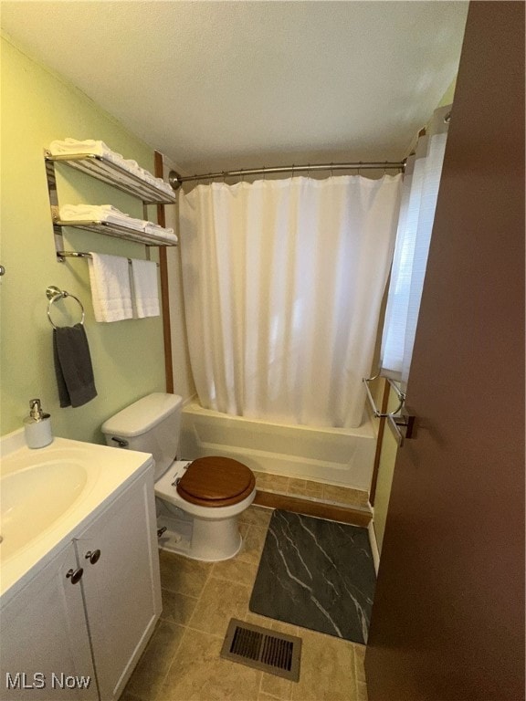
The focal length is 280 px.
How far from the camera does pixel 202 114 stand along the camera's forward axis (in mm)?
1311

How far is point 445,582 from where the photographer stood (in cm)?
57

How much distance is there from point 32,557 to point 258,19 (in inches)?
62.2

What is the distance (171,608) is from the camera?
1314 millimetres

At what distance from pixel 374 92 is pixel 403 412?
4.31ft

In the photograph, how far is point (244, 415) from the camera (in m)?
2.11

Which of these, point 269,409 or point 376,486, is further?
point 269,409

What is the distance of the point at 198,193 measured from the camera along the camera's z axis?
1820 millimetres

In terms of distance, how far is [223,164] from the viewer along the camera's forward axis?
1857mm

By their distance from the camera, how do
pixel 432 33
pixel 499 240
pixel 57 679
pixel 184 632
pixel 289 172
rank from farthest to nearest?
pixel 289 172
pixel 184 632
pixel 432 33
pixel 57 679
pixel 499 240

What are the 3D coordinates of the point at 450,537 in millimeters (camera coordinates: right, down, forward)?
(380, 378, 558)

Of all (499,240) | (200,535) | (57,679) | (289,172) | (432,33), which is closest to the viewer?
(499,240)

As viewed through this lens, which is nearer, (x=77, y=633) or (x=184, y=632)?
(x=77, y=633)

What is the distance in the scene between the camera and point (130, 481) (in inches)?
35.4

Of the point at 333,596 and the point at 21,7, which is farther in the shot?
the point at 333,596

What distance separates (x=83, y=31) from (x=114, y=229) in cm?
59

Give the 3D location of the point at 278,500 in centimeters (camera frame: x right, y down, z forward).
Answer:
(11, 103, 190)

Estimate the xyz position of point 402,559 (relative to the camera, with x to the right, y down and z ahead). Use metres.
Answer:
(0.40, 0.60, 0.80)

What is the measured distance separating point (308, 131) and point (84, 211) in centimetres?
119

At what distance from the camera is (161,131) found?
4.76ft

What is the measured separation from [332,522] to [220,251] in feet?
6.40

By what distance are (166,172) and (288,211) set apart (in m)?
0.82

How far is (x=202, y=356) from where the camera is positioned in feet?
6.93
